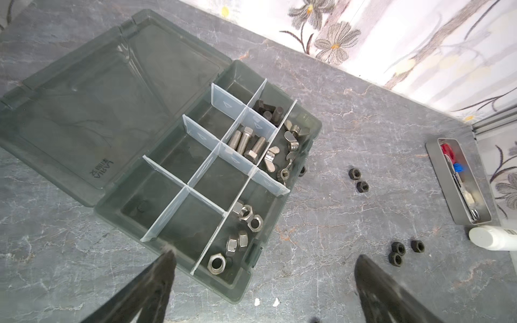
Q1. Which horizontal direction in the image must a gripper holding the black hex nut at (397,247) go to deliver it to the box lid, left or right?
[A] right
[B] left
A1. [B] left

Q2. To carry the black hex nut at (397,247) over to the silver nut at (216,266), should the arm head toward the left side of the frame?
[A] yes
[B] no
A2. [A] yes

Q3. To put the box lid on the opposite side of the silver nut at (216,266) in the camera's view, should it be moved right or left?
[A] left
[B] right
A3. [B] right

